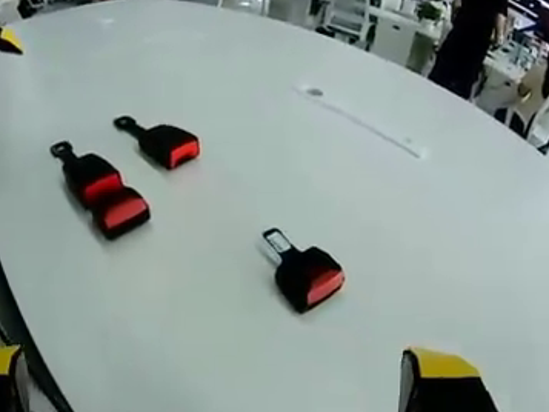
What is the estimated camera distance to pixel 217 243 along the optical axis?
343 mm

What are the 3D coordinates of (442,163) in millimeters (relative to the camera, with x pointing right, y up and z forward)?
(374, 93, 648)

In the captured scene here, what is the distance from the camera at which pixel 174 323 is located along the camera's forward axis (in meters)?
0.26

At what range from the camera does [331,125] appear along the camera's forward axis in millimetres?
639

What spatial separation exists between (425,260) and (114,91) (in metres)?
0.64

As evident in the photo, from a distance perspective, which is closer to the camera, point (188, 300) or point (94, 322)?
point (94, 322)

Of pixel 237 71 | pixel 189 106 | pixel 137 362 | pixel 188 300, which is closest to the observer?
pixel 137 362

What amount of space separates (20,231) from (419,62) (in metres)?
4.21

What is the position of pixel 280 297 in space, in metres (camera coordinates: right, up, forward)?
(0.008, -0.088, 0.308)

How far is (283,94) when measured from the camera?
715 mm

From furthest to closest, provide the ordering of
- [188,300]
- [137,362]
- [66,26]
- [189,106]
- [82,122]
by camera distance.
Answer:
[66,26] > [189,106] > [82,122] > [188,300] > [137,362]

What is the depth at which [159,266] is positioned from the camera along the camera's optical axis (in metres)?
0.30

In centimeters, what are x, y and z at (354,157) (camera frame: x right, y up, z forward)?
(14.2, 8.4, 55.7)

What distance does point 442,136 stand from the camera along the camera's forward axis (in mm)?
784

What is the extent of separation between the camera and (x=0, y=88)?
558 mm

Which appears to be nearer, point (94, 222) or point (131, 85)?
point (94, 222)

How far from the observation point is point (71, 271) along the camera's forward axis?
269 millimetres

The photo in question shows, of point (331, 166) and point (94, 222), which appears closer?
point (94, 222)

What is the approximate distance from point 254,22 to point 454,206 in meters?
1.14

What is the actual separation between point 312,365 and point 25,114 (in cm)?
64.0

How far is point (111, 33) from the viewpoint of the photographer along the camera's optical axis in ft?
3.13

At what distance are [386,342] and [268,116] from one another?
453mm

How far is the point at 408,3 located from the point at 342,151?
15.832 feet
